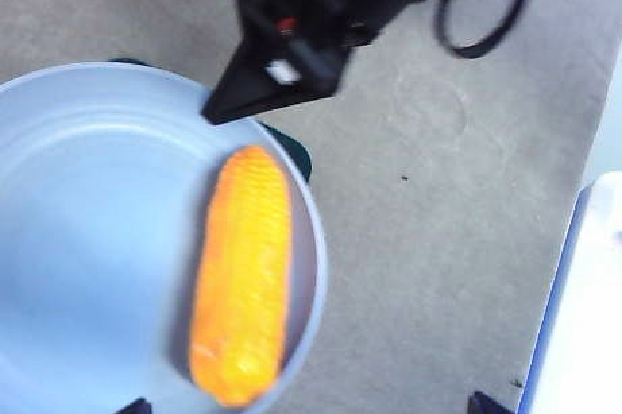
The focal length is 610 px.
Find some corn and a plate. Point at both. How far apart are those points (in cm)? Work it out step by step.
Corn: at (243, 277), depth ≈ 31.8 cm
Plate: at (49, 224), depth ≈ 32.9 cm
Offset in the image plane ≈ 10.8 cm
Depth offset = 32.9 − 31.8 = 1.1 cm
Total distance = √(offset in the image plane² + depth offset²) = √(10.8² + 1.1²) = 10.9 cm
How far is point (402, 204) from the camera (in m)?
0.445
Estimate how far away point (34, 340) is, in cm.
31.2
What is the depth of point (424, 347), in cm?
41.4
